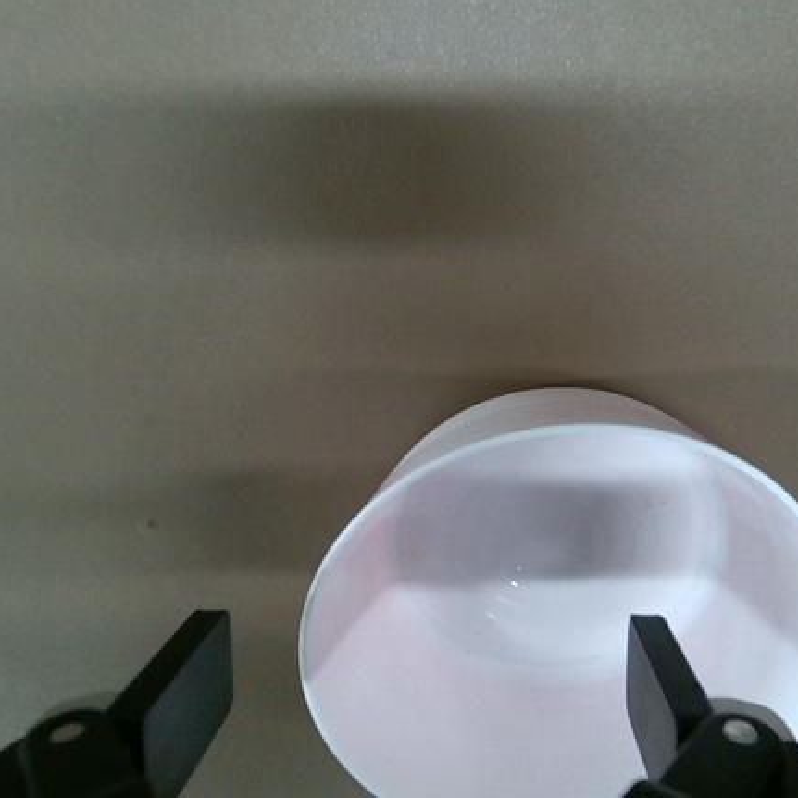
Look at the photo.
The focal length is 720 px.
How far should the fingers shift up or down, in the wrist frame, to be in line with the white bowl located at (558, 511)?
A correction of 0.7 in up.
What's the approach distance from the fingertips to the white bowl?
Still 1.4 in.
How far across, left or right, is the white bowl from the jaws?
1.3 in right or so.
